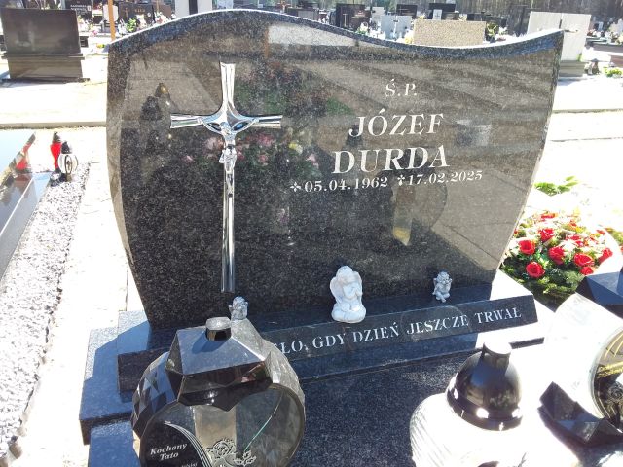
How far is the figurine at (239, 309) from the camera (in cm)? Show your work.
Endpoints: (238, 296), (238, 320)
Real span ≈ 6.0 cm
Span in the image = 320 - 296 = 24 px
Focal length ≈ 500 px
Depth = focal length * real span / span in the image = 500 * 6.0 / 24 = 125.0 cm
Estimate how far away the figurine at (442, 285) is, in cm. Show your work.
Endpoints: (444, 271), (439, 301)
Real span ≈ 8.5 cm
Span in the image = sqrt((444 - 439)^2 + (301 - 271)^2) = 30 px
Depth = focal length * real span / span in the image = 500 * 8.5 / 30 = 141.7 cm
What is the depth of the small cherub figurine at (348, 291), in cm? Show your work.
Endpoints: (346, 265), (349, 323)
Real span ≈ 14.8 cm
Span in the image = sqrt((349 - 346)^2 + (323 - 265)^2) = 58 px
Depth = focal length * real span / span in the image = 500 * 14.8 / 58 = 127.6 cm
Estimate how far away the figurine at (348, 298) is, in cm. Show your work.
Endpoints: (346, 265), (349, 323)
Real span ≈ 14.8 cm
Span in the image = sqrt((349 - 346)^2 + (323 - 265)^2) = 58 px
Depth = focal length * real span / span in the image = 500 * 14.8 / 58 = 127.6 cm
